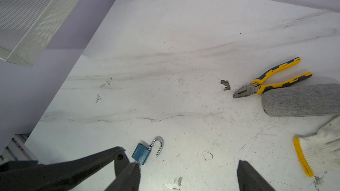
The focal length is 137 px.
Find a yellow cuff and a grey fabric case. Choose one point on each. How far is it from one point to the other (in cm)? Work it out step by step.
Yellow cuff: pixel (303, 157), depth ~ 27.3 cm
Grey fabric case: pixel (307, 100), depth ~ 27.6 cm
Gap in the image plane ~ 10.8 cm
Depth gap = 27.6 - 27.3 = 0.3 cm
Straight-line distance = sqrt(gap in the image plane**2 + depth gap**2) = sqrt(10.8**2 + 0.3**2) = 10.8 cm
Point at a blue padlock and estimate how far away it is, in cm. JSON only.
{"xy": [141, 154], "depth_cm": 34.3}
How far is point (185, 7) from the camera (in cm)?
46.0
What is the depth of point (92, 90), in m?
0.452
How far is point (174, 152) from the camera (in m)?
0.340
